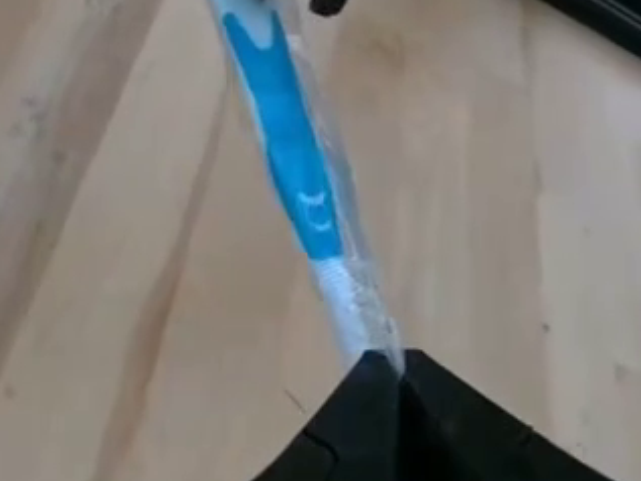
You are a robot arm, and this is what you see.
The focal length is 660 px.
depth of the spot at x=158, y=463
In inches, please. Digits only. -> 8.5
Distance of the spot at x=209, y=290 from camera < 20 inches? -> Yes
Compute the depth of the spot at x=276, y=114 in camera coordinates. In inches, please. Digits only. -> 5.0
